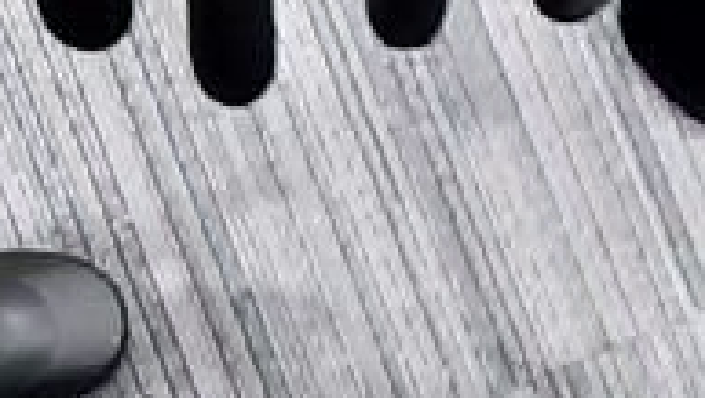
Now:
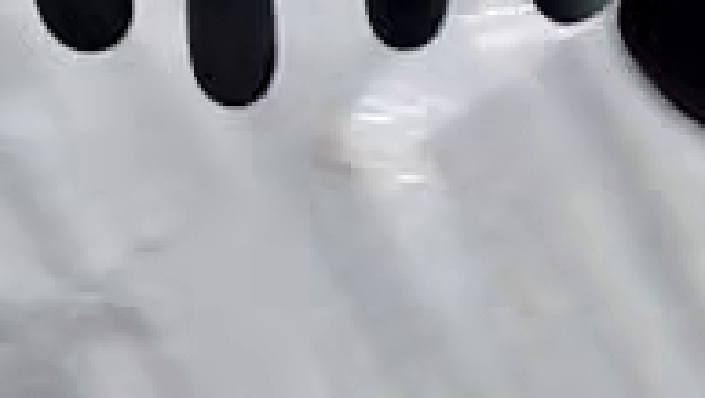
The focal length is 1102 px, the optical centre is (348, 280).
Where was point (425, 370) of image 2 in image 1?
out of view
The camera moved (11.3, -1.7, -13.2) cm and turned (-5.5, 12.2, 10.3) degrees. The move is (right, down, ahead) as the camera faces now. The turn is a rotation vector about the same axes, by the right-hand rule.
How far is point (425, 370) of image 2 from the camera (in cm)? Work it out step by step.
Same point in image 1: out of view, so can't triangulate
Depth ≈ 69.9 cm
